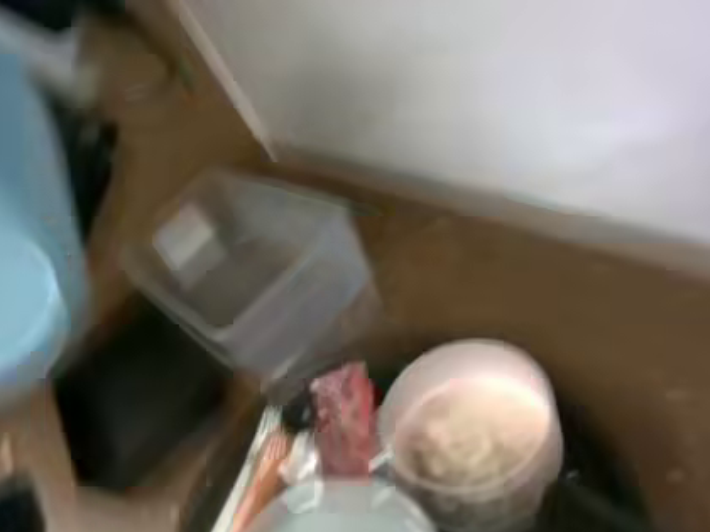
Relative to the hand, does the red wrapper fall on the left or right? right
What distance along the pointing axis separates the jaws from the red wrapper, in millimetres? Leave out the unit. 318
